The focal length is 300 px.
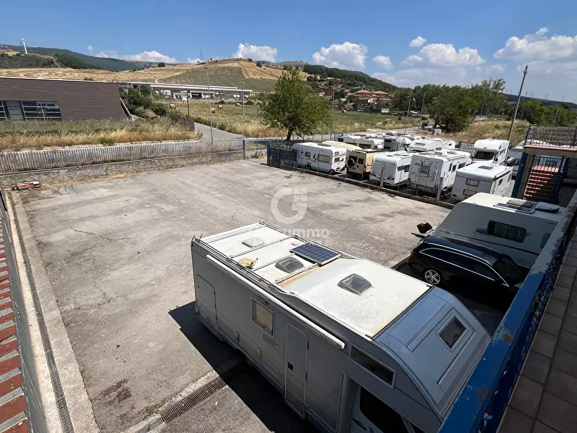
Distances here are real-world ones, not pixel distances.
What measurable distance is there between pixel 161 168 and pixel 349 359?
23.9 meters

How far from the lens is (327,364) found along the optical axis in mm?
4164

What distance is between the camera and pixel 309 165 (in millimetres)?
25047

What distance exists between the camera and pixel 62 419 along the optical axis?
207 inches

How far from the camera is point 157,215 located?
14602 millimetres

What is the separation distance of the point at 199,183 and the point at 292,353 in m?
17.5

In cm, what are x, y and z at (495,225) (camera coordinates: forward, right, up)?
(1009, 686, -31)

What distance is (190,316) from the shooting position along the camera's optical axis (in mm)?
7941

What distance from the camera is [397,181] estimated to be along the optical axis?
20016 millimetres

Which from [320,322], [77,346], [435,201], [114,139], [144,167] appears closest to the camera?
[320,322]

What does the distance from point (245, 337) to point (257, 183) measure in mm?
15977

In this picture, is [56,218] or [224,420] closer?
[224,420]

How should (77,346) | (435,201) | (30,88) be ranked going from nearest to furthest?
(77,346)
(435,201)
(30,88)

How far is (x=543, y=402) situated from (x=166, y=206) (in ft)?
52.2

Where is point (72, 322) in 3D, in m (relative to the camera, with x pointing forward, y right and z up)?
(7.59, -5.39, -2.65)

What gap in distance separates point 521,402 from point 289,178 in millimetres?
20941

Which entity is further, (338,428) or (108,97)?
(108,97)

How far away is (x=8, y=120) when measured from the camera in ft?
121

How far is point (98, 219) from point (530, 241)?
16807mm

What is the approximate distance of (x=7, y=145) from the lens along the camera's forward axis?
2377cm

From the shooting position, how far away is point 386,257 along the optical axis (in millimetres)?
11289

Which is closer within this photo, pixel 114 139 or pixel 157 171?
pixel 157 171

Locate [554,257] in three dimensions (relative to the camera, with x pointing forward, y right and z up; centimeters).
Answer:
(388, 339, -52)
